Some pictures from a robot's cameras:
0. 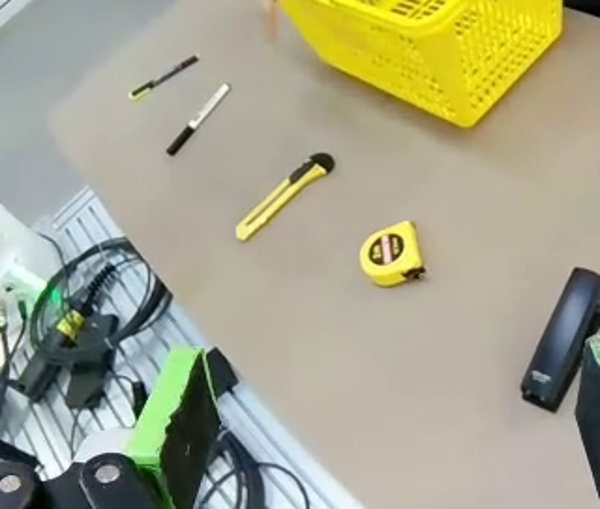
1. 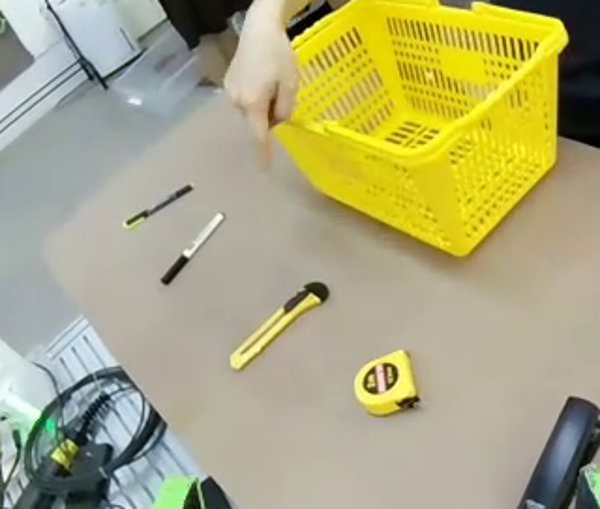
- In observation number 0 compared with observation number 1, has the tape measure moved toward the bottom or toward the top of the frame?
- toward the top
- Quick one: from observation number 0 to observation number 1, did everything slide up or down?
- down
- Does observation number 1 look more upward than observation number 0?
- yes
